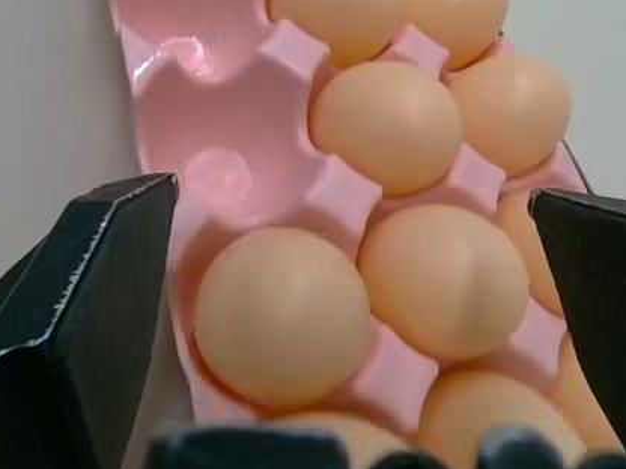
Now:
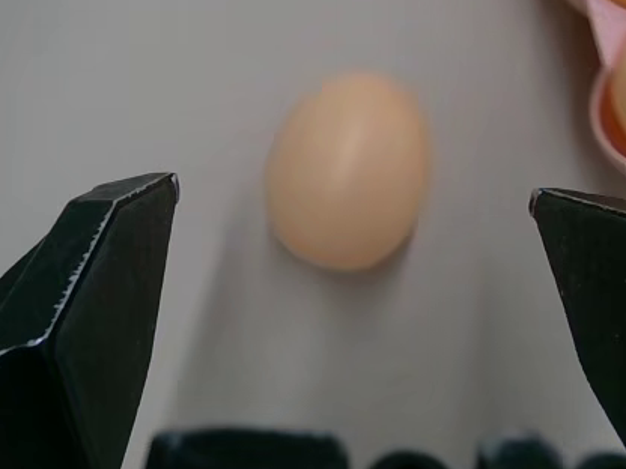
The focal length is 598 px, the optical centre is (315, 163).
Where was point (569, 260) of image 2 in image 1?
on the gripper
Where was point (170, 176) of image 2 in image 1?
on the gripper
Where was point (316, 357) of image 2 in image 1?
out of view
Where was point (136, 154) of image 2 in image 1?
out of view
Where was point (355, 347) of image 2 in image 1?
out of view
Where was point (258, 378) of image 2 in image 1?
out of view
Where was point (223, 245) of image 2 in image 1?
out of view
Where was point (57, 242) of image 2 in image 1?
on the gripper
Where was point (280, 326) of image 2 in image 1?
out of view
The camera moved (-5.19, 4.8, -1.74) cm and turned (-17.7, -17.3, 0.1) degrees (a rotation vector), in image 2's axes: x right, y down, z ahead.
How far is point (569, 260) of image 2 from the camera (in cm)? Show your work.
Same point in image 1: it moves with the camera, so can't triangulate
Estimated depth ≈ 9.1 cm
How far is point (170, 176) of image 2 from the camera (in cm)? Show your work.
Same point in image 1: it moves with the camera, so can't triangulate
Estimated depth ≈ 10.0 cm
